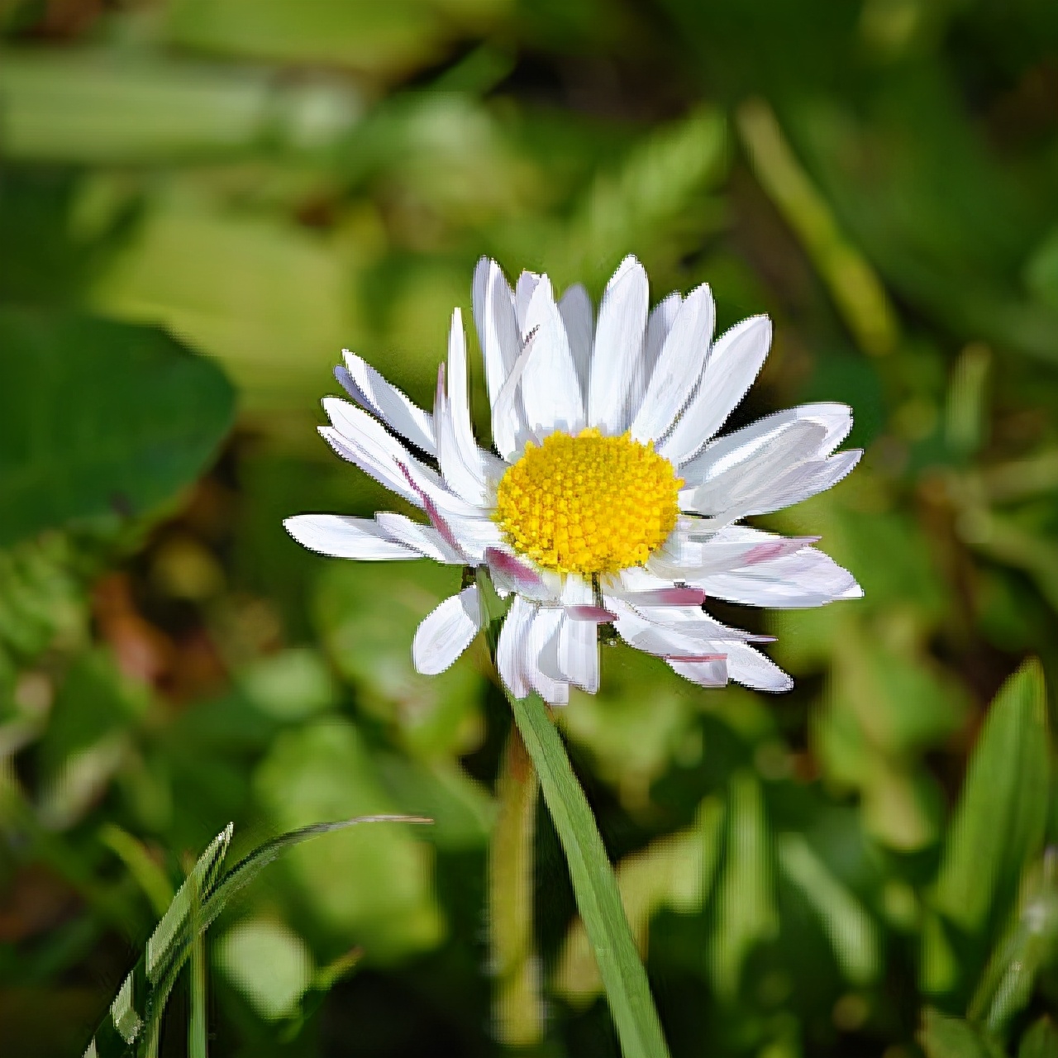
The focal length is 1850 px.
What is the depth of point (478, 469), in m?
0.08
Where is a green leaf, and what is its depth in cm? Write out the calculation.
Position in the image: (998, 807)
Edge pixels: (968, 932), (1034, 660)
Span in the image = √((1034 - 968)² + (932 - 660)²) = 280 px
Actual span ≈ 1.3 cm
Distance from the camera = focal length × actual span / span in the image = 1850 × 1.3 / 280 = 8.6 cm
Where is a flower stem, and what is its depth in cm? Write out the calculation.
Position in the image: (514, 902)
Edge pixels: (514, 730), (514, 1045)
Span in the image = 1045 - 730 = 315 px
Actual span ≈ 1.4 cm
Distance from the camera = focal length × actual span / span in the image = 1850 × 1.4 / 315 = 8.2 cm
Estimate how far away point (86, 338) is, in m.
0.10
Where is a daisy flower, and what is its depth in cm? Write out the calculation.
Position in the image: (593, 486)
Edge pixels: (323, 435), (856, 583)
Span in the image = √((856 - 323)² + (583 - 435)²) = 553 px
Actual span ≈ 2.3 cm
Distance from the camera = focal length × actual span / span in the image = 1850 × 2.3 / 553 = 7.7 cm
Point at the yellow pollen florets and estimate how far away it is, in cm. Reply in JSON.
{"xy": [588, 502], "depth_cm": 7.5}
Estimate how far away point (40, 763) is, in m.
0.10
